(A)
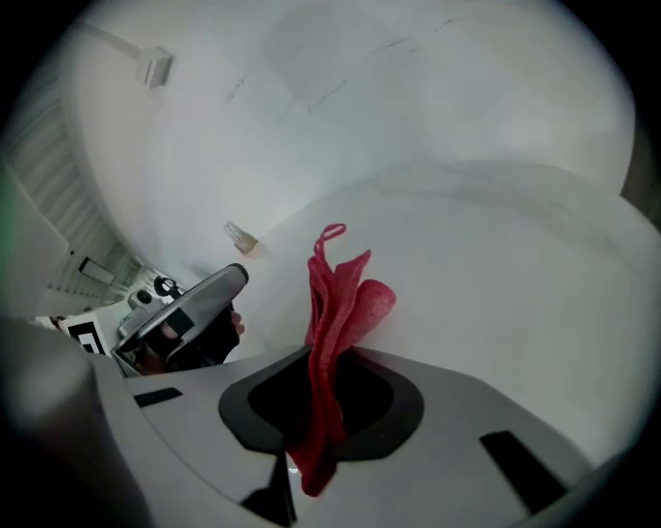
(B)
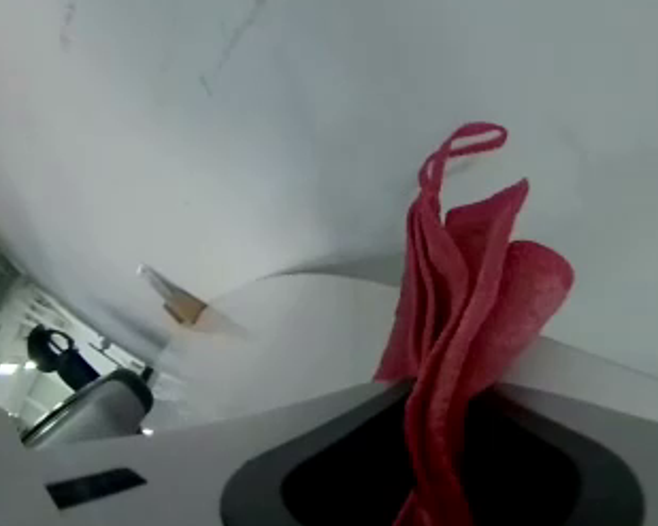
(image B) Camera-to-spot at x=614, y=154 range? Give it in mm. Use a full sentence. The camera sees the spot at x=614, y=154 at a depth of 116 millimetres.
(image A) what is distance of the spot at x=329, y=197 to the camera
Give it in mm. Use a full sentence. The depth of the spot at x=329, y=197 is 378 millimetres.
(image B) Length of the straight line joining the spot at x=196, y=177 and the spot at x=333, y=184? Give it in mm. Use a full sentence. The spot at x=333, y=184 lies at a distance from the spot at x=196, y=177 of about 148 millimetres.
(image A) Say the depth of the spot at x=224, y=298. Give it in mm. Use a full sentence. The z-distance from the camera to the spot at x=224, y=298 is 124 millimetres.
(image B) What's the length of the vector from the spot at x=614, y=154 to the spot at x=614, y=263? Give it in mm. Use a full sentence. A straight line from the spot at x=614, y=154 to the spot at x=614, y=263 would be 96 millimetres long.
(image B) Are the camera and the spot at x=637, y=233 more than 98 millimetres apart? yes
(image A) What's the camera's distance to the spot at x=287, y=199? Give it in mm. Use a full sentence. The distance between the lens and the spot at x=287, y=199 is 412 millimetres.
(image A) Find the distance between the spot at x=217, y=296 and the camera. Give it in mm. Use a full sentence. The range from the camera to the spot at x=217, y=296 is 119 millimetres.
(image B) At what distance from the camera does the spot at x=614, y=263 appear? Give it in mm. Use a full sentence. Measured from the camera, the spot at x=614, y=263 is 168 millimetres away.
